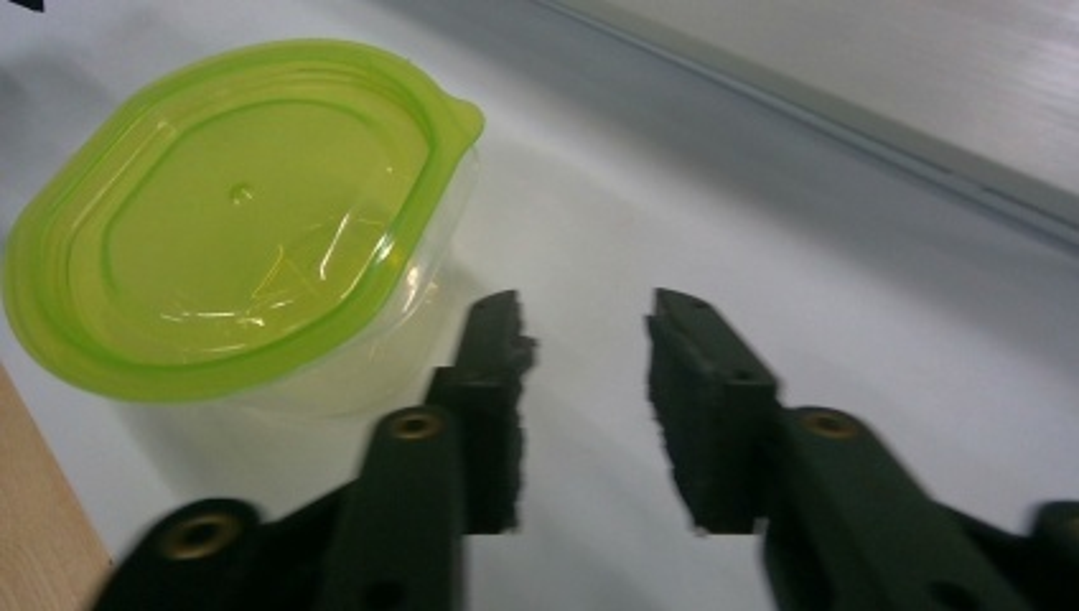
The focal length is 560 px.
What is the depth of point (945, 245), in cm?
16.7
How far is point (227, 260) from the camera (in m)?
0.137
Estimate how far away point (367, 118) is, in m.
0.149
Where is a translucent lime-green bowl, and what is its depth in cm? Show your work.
Position in the image: (215, 240)
Opposite edges: (33, 356), (436, 87)
Apparent size = sqrt((436 - 33)^2 + (356 - 87)^2) = 485 px
Physical size: about 11.2 cm
Depth = focal length * physical size / apparent size = 560 * 11.2 / 485 = 12.9 cm
